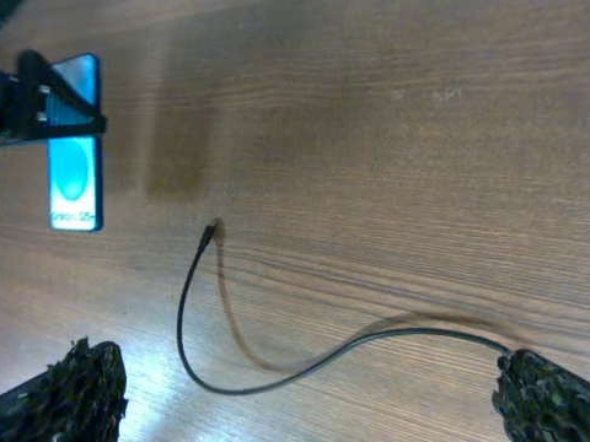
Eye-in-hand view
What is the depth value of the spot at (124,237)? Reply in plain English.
The spot at (124,237) has a depth from the camera of 44.5 centimetres.
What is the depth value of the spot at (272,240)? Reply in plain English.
The spot at (272,240) has a depth from the camera of 35.1 centimetres.
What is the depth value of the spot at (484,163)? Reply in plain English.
The spot at (484,163) has a depth from the camera of 27.2 centimetres.
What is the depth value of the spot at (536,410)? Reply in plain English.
The spot at (536,410) has a depth from the camera of 8.0 centimetres.
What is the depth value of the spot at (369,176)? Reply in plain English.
The spot at (369,176) has a depth from the camera of 31.3 centimetres.
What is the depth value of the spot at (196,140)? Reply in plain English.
The spot at (196,140) has a depth from the camera of 40.9 centimetres.
